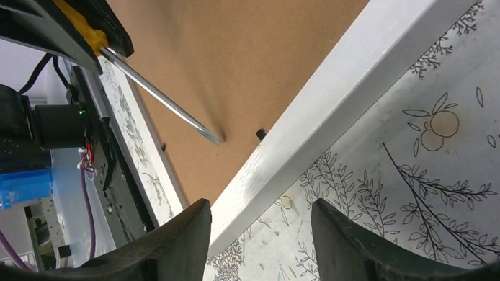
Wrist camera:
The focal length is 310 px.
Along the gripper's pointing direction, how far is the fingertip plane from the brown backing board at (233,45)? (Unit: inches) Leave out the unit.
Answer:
3
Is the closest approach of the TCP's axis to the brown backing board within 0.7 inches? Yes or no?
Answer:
no
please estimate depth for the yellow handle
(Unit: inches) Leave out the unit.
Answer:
7
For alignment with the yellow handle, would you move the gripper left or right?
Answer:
left
